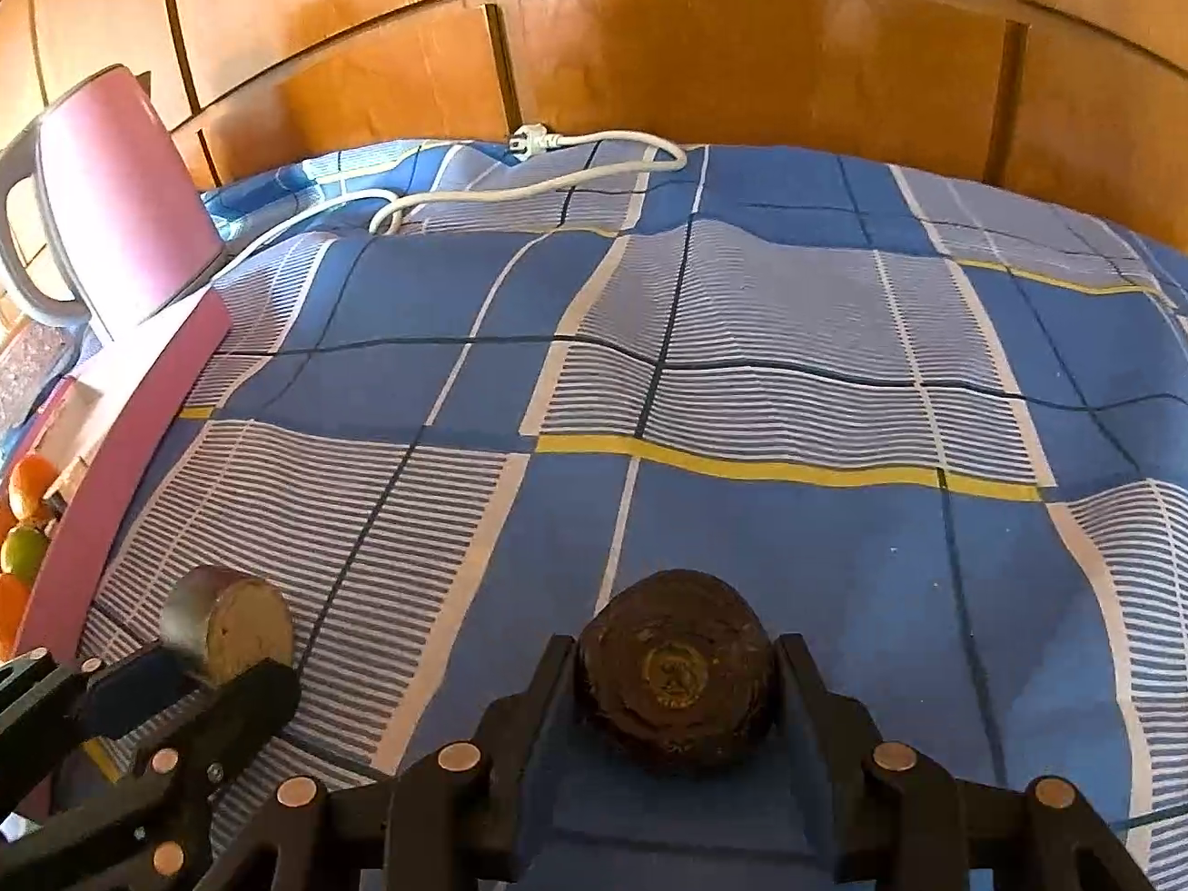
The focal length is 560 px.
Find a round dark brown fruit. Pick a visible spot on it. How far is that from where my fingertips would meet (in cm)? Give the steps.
Where the fingertips would meet: pixel (678, 655), depth ≈ 12.9 cm
Round dark brown fruit: pixel (678, 668), depth ≈ 10.2 cm
Forward = object depth − fingertip depth = 10.2 − 12.9 = -2.7 cm
Right of the fingertips ≈ 0.0 cm
Down from the fingertips ≈ -0.5 cm
Distance = √(forward² + right² + down²) = √((-2.7)² + 0.0² + (-0.5)²) = 2.7 cm
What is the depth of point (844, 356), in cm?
19.0
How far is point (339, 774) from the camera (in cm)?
10.1
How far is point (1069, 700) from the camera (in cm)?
10.2
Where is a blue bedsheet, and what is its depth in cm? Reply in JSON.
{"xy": [1052, 500], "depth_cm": 14.5}
